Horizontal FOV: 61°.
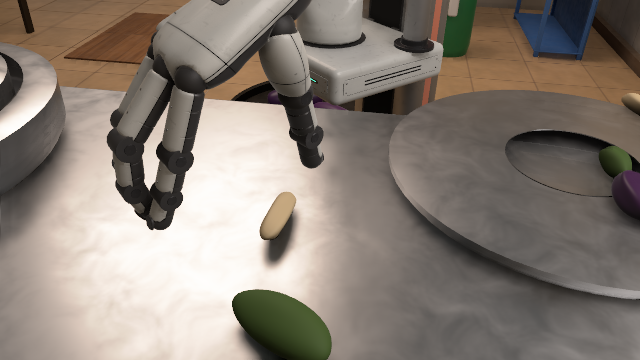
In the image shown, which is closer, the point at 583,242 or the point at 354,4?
the point at 583,242

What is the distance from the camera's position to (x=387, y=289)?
621 millimetres

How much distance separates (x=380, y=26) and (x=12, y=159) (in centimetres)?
87.8

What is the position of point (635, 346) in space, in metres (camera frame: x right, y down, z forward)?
(0.327, 0.172, 0.559)

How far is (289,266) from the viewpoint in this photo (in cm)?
65.1

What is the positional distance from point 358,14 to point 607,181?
2.049 ft

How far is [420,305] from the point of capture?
60.1 cm

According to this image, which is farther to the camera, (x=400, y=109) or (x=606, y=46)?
(x=606, y=46)

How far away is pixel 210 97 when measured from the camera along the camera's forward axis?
3026 millimetres

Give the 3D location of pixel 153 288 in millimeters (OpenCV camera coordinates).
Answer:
(-190, 124, 615)

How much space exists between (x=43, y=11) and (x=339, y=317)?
4.65 metres

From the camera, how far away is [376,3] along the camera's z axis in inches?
52.49

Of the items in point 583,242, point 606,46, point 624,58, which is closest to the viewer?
point 583,242

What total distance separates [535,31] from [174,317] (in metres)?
4.07

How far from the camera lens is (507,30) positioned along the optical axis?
4193 mm

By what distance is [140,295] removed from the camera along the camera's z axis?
0.60m

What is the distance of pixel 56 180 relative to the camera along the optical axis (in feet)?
2.62

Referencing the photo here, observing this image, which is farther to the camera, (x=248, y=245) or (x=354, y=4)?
(x=354, y=4)

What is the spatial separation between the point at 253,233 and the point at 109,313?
20.0 cm

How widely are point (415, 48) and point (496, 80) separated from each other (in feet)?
7.72

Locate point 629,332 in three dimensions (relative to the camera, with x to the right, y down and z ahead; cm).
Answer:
(33.0, 16.2, 57.5)

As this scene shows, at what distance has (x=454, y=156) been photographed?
0.83 m

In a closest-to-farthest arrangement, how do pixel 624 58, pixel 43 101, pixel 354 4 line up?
pixel 43 101 < pixel 354 4 < pixel 624 58
